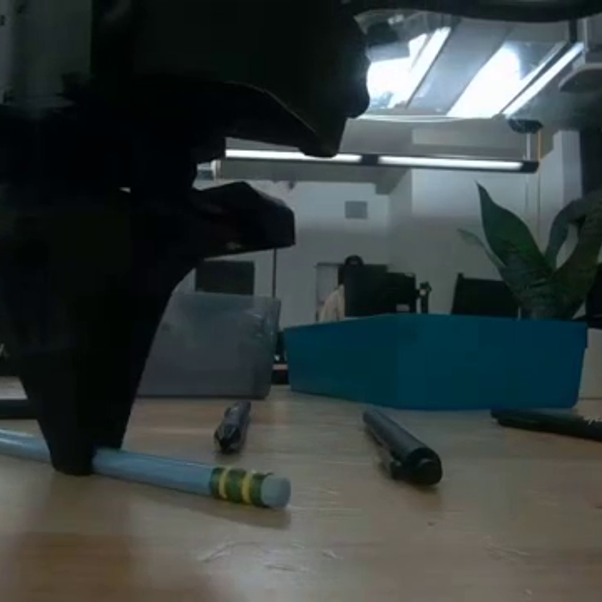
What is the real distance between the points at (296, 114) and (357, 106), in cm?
3.9
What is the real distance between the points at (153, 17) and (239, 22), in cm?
2.4
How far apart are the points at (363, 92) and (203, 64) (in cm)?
5.5
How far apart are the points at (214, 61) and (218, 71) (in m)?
0.003
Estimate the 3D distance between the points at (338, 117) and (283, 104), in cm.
2.9
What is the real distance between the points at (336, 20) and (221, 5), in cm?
2.8
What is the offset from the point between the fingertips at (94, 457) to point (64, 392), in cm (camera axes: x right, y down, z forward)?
-0.6, -2.1, -0.8
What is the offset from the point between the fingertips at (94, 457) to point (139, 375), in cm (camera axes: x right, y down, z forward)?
1.2, -2.3, 0.7
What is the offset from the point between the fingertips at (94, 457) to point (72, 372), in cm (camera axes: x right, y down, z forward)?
-0.2, -2.7, -1.1
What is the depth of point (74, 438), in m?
0.15
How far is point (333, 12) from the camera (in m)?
0.13
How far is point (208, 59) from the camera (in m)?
0.12
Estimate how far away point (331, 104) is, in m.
0.14
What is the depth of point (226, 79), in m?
0.12
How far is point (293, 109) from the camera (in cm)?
12.3
